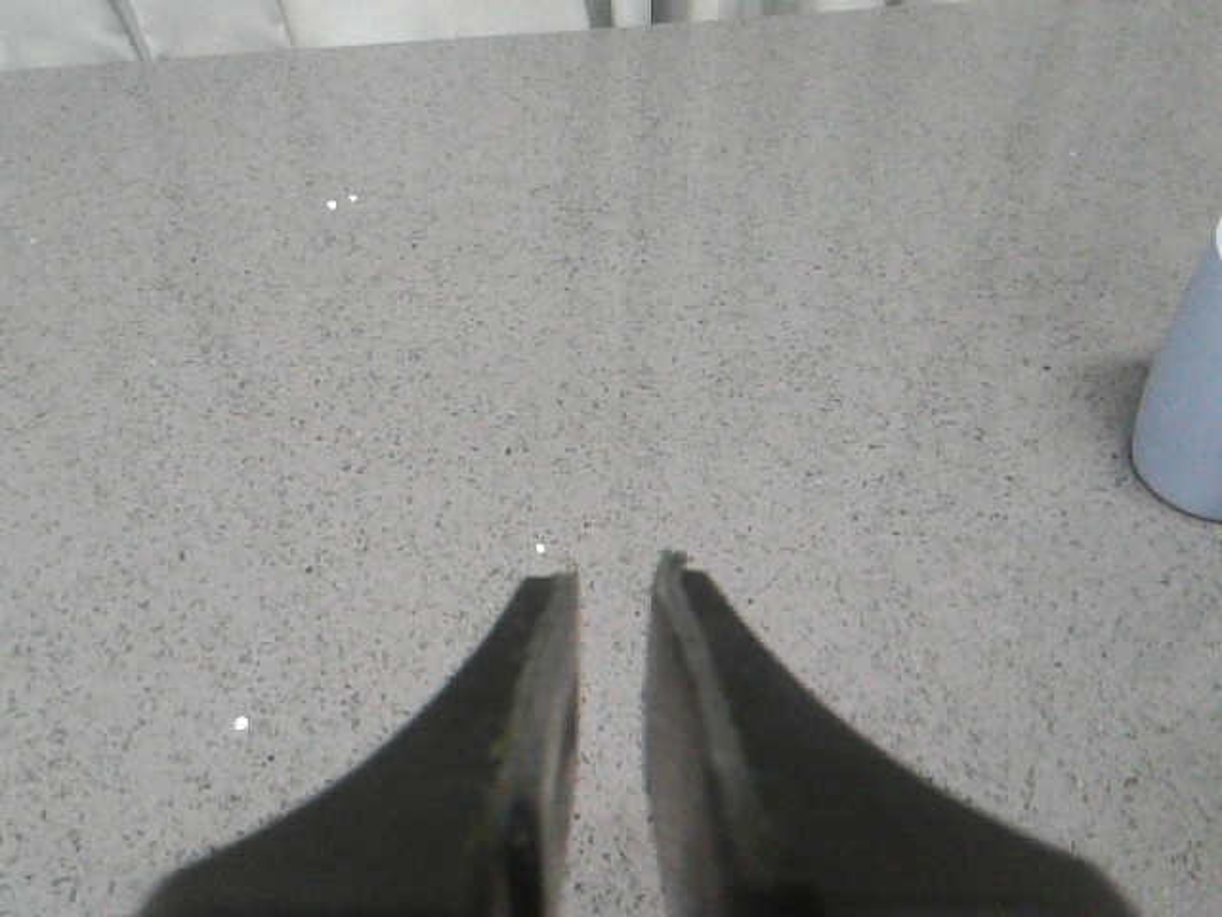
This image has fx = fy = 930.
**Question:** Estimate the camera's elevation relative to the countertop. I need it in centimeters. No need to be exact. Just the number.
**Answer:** 29

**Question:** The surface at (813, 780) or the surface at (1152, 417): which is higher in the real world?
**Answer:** surface at (813, 780)

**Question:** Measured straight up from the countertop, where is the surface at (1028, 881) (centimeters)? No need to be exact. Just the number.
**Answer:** 23

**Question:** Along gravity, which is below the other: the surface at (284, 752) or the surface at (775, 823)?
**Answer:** surface at (284, 752)

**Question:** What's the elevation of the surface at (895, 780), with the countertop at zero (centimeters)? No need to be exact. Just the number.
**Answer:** 22

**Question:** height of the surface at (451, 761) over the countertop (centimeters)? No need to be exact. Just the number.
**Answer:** 22

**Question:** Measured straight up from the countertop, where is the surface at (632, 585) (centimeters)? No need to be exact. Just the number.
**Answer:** 0

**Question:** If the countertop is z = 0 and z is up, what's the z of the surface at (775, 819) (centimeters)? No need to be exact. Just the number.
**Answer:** 23

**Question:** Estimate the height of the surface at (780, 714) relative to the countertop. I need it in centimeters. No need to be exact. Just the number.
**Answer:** 21

